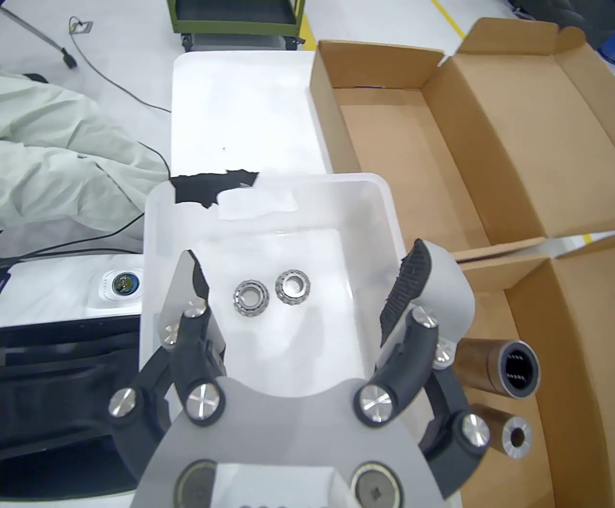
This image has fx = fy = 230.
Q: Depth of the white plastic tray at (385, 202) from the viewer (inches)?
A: 7.7 in
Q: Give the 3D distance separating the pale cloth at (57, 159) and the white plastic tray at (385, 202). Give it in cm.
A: 57.1 cm
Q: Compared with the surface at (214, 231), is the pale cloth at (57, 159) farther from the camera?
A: yes
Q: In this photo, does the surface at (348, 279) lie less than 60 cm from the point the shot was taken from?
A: yes
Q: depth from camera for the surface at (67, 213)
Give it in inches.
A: 17.2 in
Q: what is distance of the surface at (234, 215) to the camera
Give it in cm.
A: 23.3 cm
